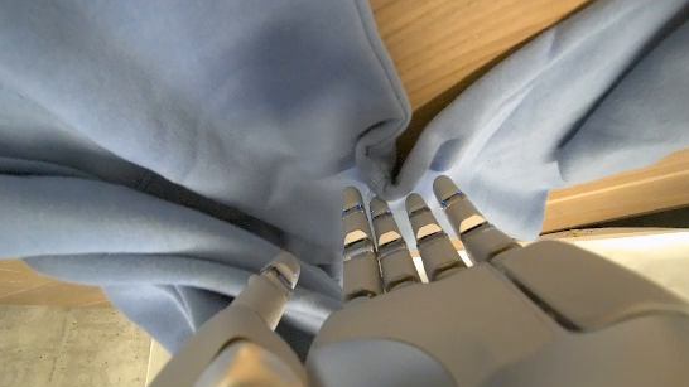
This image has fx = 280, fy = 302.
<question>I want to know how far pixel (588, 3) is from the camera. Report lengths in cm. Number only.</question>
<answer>12.9</answer>
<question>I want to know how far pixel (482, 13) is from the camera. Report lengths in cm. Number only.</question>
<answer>13.0</answer>
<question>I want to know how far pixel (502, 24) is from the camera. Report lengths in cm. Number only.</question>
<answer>13.4</answer>
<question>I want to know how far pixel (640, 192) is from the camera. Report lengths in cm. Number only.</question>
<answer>33.1</answer>
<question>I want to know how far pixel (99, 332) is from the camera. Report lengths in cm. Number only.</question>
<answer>77.3</answer>
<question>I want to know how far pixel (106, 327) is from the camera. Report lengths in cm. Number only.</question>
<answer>78.9</answer>
